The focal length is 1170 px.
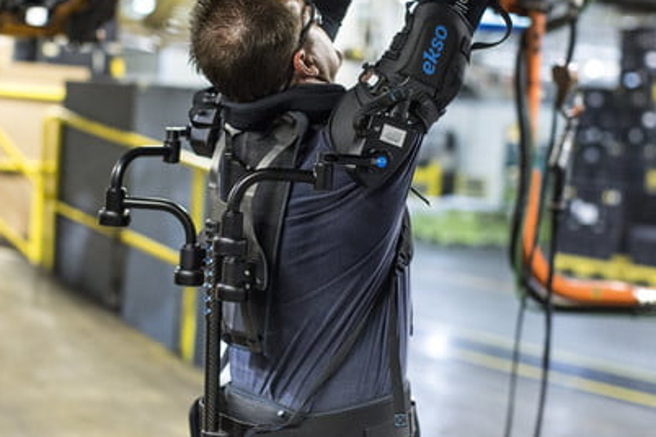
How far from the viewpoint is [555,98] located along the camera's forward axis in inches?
178

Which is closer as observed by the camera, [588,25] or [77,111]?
[77,111]

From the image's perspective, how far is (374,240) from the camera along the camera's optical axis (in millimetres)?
2343

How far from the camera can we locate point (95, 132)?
9175 mm

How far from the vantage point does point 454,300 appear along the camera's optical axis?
12650 mm

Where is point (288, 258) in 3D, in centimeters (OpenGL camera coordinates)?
(-8, -8, -236)

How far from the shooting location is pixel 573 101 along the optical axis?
4.56 meters

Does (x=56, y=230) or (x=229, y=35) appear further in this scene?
(x=56, y=230)

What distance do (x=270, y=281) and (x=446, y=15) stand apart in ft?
2.09

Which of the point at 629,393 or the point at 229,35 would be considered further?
the point at 629,393

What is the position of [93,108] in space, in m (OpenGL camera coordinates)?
(-1.85, 0.87, -9.29)

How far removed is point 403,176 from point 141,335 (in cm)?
631

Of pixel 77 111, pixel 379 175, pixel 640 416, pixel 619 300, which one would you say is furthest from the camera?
pixel 77 111

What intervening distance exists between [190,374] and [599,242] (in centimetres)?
825

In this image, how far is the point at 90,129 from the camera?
9.28 m

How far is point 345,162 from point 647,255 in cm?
1242

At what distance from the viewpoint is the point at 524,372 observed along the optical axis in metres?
9.11

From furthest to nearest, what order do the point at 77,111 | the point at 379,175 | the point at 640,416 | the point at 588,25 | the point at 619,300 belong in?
the point at 588,25 → the point at 77,111 → the point at 640,416 → the point at 619,300 → the point at 379,175

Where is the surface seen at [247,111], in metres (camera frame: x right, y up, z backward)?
(-0.16, 0.21, -2.35)

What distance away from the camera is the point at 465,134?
26624 millimetres

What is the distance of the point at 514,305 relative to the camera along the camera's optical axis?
12542mm

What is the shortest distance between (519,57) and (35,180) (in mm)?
7363

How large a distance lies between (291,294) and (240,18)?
560 millimetres
